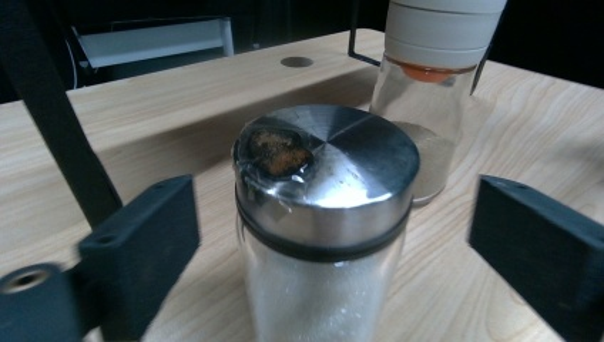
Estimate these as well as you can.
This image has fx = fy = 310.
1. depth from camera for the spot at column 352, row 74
Roughly 35.7 cm.
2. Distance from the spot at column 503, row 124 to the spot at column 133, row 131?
About 31.3 cm, straight-line.
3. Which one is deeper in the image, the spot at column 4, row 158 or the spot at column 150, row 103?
The spot at column 150, row 103 lies farther out.
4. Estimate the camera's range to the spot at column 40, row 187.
It's roughly 21.3 cm from the lens.
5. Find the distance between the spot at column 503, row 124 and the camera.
Approximately 26.3 cm.
